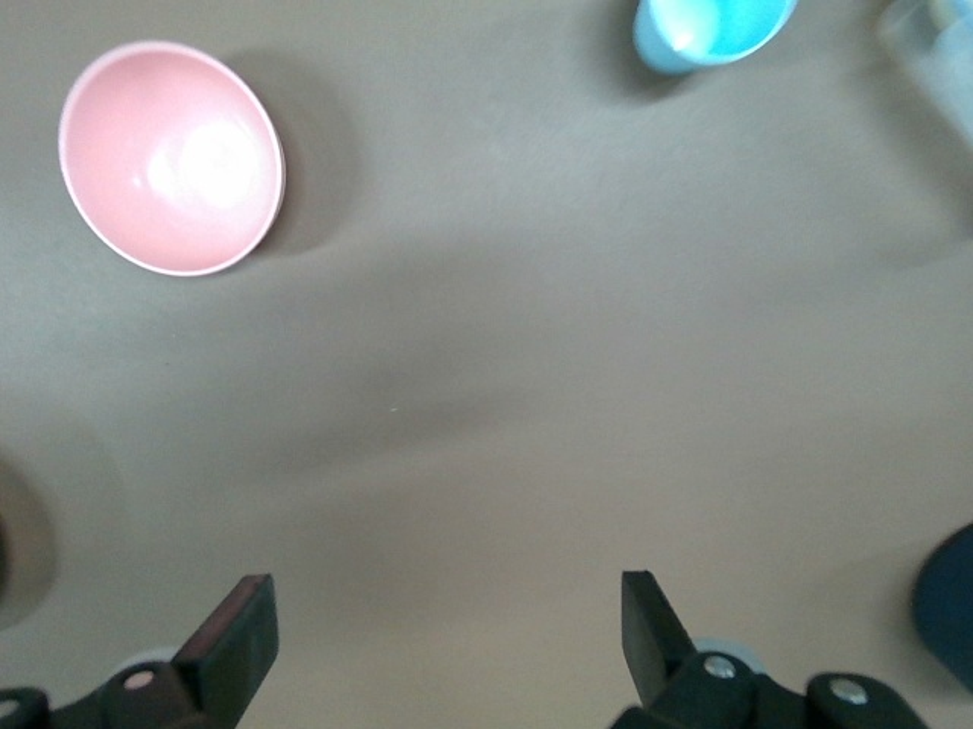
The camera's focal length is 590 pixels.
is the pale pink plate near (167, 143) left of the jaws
Yes
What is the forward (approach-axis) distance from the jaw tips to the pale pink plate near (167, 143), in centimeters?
25.1
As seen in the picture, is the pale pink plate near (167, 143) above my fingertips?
Yes
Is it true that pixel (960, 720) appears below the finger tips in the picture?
Yes
